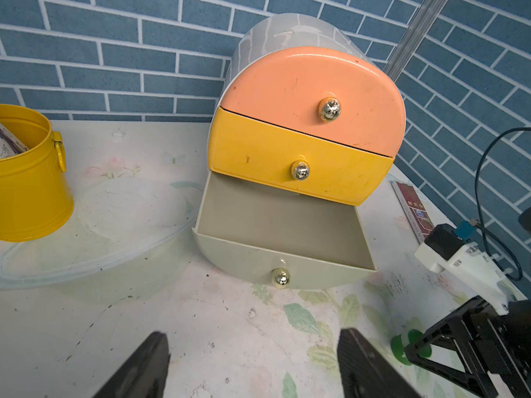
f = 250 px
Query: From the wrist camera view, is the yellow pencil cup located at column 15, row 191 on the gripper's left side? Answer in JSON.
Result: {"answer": true}
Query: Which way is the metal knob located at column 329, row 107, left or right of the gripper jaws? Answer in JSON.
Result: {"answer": "right"}
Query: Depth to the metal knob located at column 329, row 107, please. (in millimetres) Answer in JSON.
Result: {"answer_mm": 234}
